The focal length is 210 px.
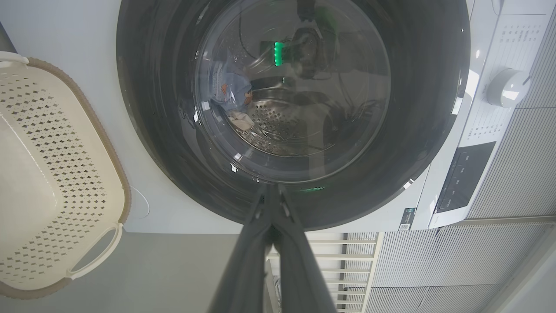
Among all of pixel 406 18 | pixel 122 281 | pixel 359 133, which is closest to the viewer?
pixel 406 18

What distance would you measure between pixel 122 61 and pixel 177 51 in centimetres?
7.5

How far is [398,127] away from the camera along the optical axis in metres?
0.305

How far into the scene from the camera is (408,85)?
0.281 m

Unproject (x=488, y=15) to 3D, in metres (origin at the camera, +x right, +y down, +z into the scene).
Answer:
(0.258, -0.162, 0.237)

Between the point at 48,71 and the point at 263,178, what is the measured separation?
34.6cm

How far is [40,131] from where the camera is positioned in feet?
1.107

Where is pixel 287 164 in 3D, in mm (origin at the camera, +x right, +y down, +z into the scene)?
(23, 27, 385)

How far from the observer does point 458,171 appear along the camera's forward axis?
1.145 feet

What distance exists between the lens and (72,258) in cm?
30.4

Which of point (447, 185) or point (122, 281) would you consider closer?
point (447, 185)

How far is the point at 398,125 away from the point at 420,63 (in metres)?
0.087

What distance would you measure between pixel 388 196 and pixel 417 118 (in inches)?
5.12

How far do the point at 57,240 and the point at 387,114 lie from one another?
1.825ft

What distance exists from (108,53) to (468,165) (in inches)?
23.37

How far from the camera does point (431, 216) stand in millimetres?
398

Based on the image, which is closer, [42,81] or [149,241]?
[42,81]

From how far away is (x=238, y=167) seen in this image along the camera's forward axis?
0.377m

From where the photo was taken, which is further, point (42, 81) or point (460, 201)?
point (460, 201)

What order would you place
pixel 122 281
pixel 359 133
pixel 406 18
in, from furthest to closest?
pixel 122 281 > pixel 359 133 > pixel 406 18

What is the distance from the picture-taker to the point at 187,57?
29.2 cm

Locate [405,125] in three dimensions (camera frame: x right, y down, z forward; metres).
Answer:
(0.186, -0.035, 0.300)

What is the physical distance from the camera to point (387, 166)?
327 mm
